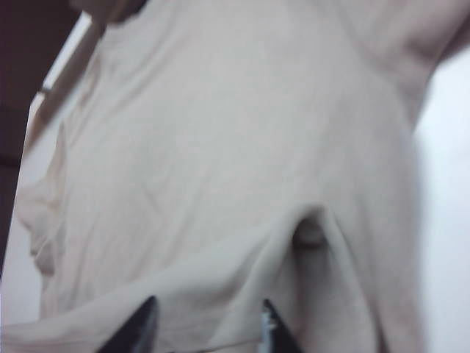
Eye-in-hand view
what's the forward distance to the T-shirt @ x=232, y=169 from the fingertips along the tool axis
Report lengths in meters. Format: JSON
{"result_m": 0.137}
